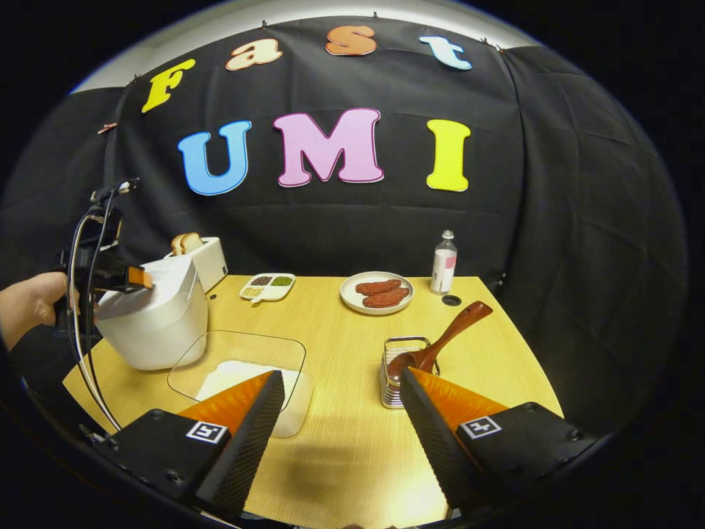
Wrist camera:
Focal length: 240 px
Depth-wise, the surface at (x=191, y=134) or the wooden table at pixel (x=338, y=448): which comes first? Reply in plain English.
Of the surface at (x=191, y=134) and the wooden table at pixel (x=338, y=448), the one in front from the camera's view is the wooden table at pixel (x=338, y=448).

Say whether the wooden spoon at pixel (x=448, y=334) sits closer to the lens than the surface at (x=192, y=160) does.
yes

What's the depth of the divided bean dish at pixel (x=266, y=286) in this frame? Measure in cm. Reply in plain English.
From the viewpoint of this photo, the divided bean dish at pixel (x=266, y=286) is 67.5 centimeters away.

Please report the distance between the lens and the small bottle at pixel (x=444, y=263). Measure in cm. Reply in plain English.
The small bottle at pixel (x=444, y=263) is at a depth of 58.7 centimeters.

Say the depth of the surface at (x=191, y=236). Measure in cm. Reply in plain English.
Seen from the camera, the surface at (x=191, y=236) lies at a depth of 60.4 centimeters.

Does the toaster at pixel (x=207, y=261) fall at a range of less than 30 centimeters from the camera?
no

